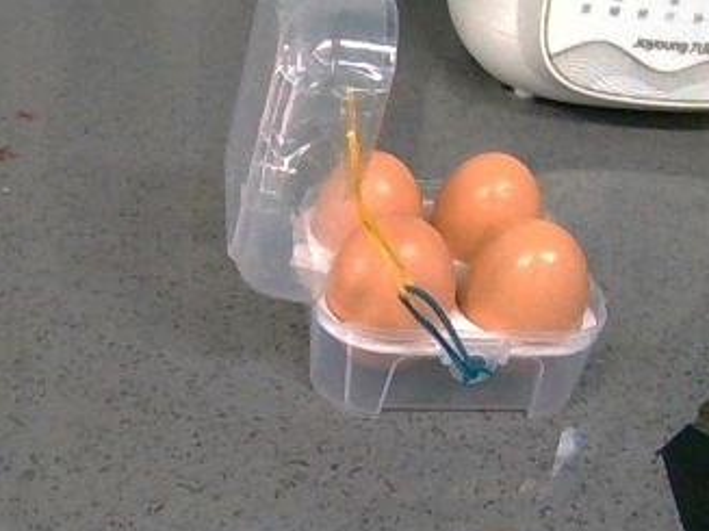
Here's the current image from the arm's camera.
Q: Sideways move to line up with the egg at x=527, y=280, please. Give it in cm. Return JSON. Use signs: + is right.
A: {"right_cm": 8.3}
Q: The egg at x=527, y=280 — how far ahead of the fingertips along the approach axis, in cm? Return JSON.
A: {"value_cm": 15.6}
